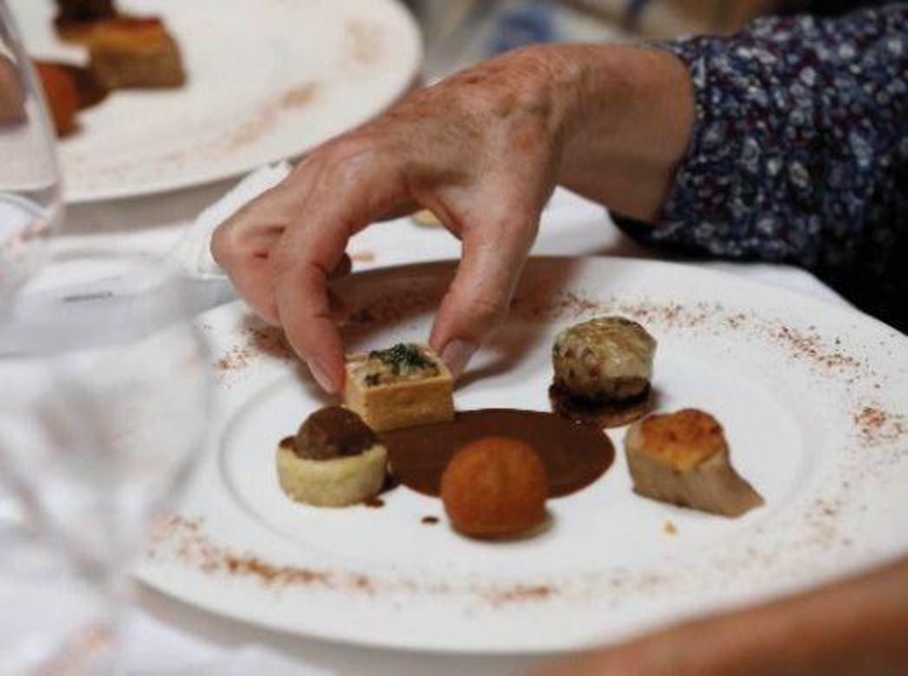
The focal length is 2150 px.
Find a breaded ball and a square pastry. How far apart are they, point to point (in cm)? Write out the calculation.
Breaded ball: pixel (495, 487), depth ≈ 71.9 cm
Square pastry: pixel (398, 386), depth ≈ 79.6 cm
Offset in the image plane ≈ 4.7 cm
Depth offset = 79.6 − 71.9 = 7.7 cm
Straight-line distance = √(offset in the image plane² + depth offset²) = √(4.7² + 7.7²) = 9.0 cm
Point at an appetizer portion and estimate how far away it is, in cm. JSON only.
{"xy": [686, 464], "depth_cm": 73.0}
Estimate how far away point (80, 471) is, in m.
0.565
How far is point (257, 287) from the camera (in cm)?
85.9
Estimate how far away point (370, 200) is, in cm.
85.4
